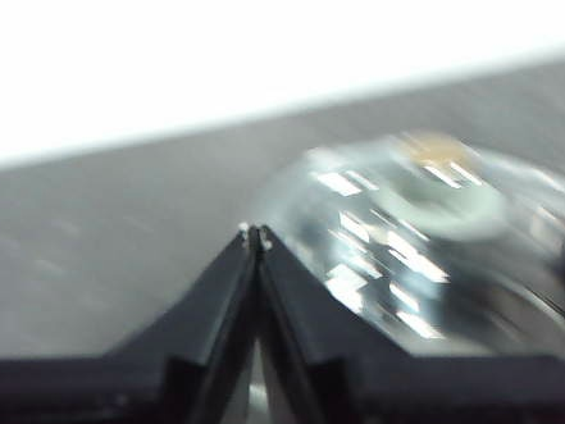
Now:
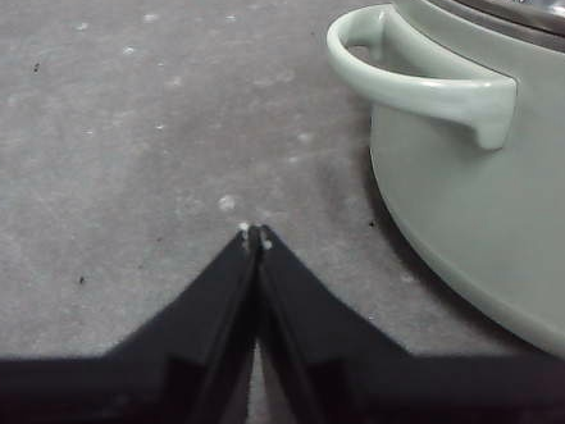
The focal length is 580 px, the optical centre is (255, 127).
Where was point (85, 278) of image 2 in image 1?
out of view
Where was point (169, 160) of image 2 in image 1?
hidden
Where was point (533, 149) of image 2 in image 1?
hidden
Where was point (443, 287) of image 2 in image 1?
out of view
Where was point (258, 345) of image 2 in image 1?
on the gripper
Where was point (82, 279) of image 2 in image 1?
out of view
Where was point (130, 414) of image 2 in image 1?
on the gripper
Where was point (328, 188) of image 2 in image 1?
hidden
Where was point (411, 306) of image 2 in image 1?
out of view
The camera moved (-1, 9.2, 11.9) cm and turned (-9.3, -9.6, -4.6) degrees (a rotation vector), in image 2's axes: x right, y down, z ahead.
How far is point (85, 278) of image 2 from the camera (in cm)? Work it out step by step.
Same point in image 1: out of view, so can't triangulate
Depth ≈ 28.9 cm
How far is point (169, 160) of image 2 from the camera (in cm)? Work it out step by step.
Same point in image 1: hidden, so can't triangulate
Depth ≈ 36.5 cm
